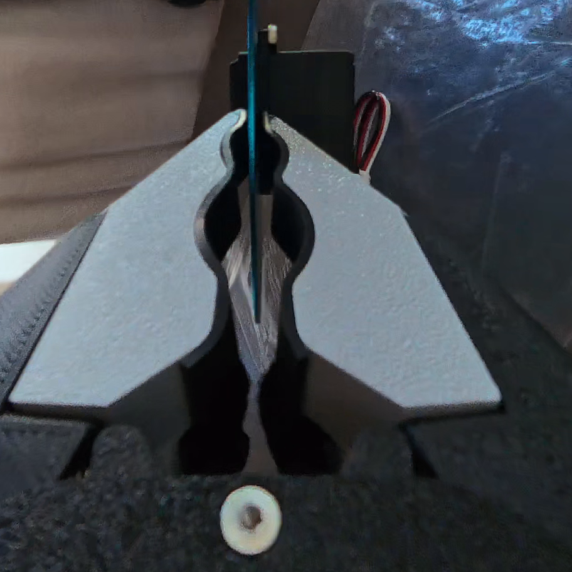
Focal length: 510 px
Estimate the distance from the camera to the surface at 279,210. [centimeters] 10.2
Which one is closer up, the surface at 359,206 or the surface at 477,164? surface at 359,206
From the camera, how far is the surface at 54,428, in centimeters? 6.6
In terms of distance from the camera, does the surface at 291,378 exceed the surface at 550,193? no
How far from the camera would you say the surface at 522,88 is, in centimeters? 14.4
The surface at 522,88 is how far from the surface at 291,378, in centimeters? 11.8
